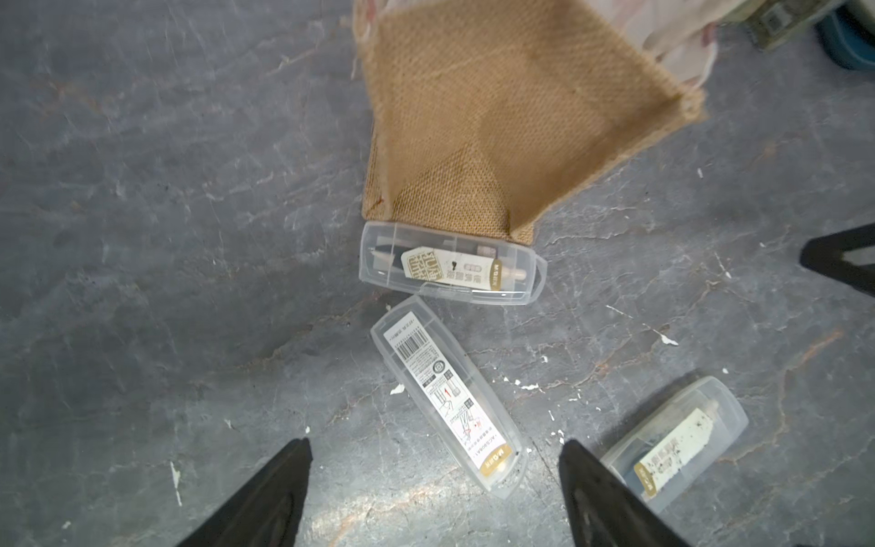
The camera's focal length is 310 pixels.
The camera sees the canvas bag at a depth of 15 centimetres.
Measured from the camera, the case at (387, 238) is 21 centimetres away.
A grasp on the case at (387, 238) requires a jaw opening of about 4 centimetres.
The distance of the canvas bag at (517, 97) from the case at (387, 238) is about 11 centimetres.
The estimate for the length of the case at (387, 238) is 14 centimetres.
